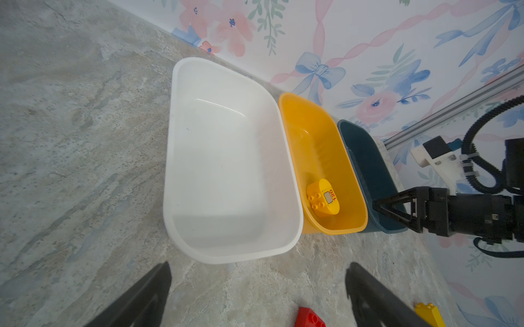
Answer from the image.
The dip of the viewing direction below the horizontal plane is 46 degrees.
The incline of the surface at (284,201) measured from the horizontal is 86 degrees.
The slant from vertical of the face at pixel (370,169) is 3 degrees.
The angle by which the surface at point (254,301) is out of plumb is 90 degrees.
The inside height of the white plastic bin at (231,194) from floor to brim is 63 millimeters.
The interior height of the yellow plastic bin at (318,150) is 63 millimeters.
